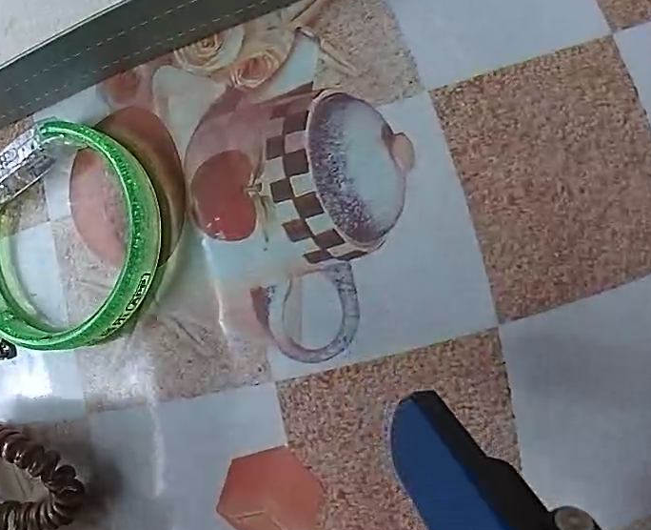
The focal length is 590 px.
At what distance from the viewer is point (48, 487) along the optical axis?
163 mm

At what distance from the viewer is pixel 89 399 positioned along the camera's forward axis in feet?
0.563

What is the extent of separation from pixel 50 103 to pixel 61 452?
120mm

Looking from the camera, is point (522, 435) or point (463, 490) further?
point (522, 435)

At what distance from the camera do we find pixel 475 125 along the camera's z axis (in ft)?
0.511

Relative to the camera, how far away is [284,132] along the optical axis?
6.50 inches

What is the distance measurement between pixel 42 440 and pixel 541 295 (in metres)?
0.161

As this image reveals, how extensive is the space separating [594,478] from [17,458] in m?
0.177

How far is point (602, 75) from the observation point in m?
0.149

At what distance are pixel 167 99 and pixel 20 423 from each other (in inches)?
4.76

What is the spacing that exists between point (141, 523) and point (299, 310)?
8.4 centimetres

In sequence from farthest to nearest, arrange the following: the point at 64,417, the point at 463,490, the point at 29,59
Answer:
the point at 64,417 → the point at 29,59 → the point at 463,490

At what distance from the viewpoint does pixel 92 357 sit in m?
0.172

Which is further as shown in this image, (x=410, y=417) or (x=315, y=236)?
(x=315, y=236)

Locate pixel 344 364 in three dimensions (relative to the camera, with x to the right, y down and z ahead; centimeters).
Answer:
(0.6, 2.7, 15.9)

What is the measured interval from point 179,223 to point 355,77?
0.067 meters

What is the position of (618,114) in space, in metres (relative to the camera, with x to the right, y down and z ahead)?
(0.086, -0.039, 0.148)

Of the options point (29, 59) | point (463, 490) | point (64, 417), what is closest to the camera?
point (463, 490)

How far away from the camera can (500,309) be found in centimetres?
15.2

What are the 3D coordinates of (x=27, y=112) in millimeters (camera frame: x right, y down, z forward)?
(-101, -53, 177)

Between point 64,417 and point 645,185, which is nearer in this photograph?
point 645,185

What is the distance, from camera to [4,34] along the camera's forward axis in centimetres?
18.2

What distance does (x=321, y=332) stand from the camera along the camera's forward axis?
16.0cm
